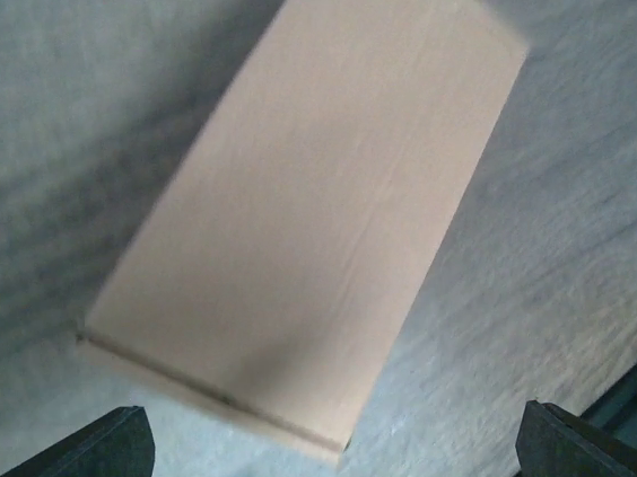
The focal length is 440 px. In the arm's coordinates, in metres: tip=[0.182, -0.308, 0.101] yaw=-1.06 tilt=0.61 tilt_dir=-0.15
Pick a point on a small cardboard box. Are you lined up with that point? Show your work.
Small cardboard box: at (259, 294)
Where the gripper would land if lowered straight down: (275, 386)
Error right in the picture: about -0.004 m
Error up in the picture: about 0.029 m
Picture right, in the arm's axes = (cos(yaw), sin(yaw)) = (cos(-1.06), sin(-1.06)) = (0.489, -0.872)
Picture up, in the arm's axes = (-sin(yaw), cos(yaw)) = (0.872, 0.489)
Move = error right * picture right + error up * picture up = -0.004 * (0.489, -0.872) + 0.029 * (0.872, 0.489) = (0.023, 0.018) m
New position = tip + move = (0.182, -0.308) + (0.023, 0.018) = (0.205, -0.290) m
Distance to move = sqrt(0.023^2 + 0.018^2) = 0.029 m
Lined up (within 0.02 m)? 0.029 >= 0.02, so no
